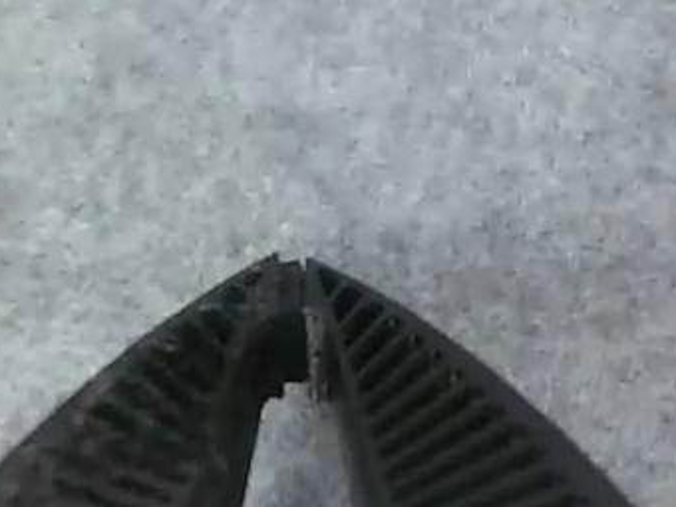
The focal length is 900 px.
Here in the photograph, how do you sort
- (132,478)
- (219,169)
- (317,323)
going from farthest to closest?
(219,169), (317,323), (132,478)

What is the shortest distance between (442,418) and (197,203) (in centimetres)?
5.5

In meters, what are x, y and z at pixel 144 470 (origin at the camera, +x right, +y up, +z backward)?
(-0.018, -0.020, -0.088)

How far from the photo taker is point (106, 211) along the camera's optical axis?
0.13m

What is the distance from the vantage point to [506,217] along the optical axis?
0.14 meters

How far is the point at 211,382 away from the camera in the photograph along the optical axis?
0.10 meters

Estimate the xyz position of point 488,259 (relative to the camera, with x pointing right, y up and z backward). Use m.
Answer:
(0.023, -0.001, -0.140)

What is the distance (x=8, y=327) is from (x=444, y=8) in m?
0.08

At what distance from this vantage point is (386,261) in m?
0.14

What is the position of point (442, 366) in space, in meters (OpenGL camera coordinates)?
(0.012, -0.012, -0.102)

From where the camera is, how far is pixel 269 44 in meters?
0.14

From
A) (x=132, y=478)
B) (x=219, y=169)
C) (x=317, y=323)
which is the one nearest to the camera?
(x=132, y=478)

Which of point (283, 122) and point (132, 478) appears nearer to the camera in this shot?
point (132, 478)

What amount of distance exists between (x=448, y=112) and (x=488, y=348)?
37 mm

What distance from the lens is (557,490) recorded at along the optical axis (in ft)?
0.28

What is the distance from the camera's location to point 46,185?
133mm

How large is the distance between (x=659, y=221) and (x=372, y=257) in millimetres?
46

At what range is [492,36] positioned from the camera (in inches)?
5.42

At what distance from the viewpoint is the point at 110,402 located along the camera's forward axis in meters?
0.10

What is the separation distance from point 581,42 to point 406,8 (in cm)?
2.8

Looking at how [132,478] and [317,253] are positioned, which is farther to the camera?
[317,253]

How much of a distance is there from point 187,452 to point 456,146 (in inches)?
2.68
